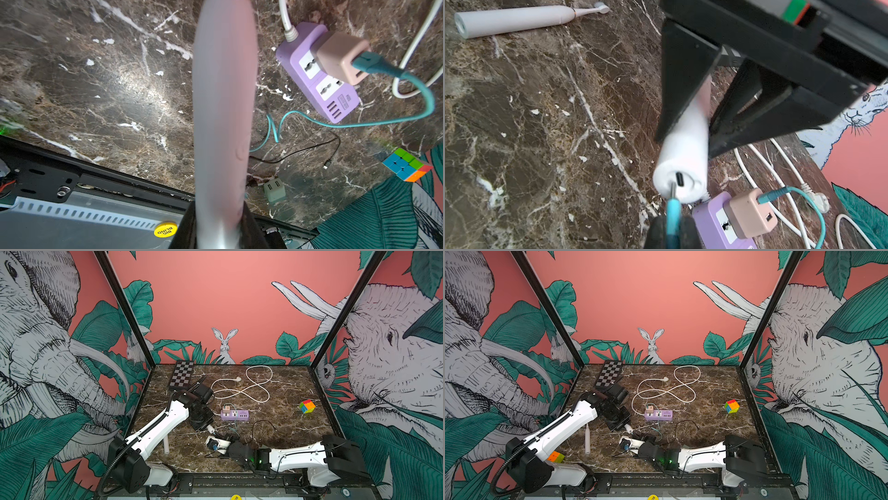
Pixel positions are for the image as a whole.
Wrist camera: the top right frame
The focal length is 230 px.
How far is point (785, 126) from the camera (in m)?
0.09
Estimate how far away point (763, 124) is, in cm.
9.3
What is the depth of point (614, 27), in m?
0.40
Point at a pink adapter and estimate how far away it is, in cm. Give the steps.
Position in the image: (750, 215)
Opposite edges: (732, 224), (769, 205)
Size in pixels = √((769 − 732)² + (224 − 205)²) = 42 px
True size ≈ 4.9 cm
Distance = focal length × true size ÷ size in pixels = 230 × 4.9 ÷ 42 = 26.8 cm
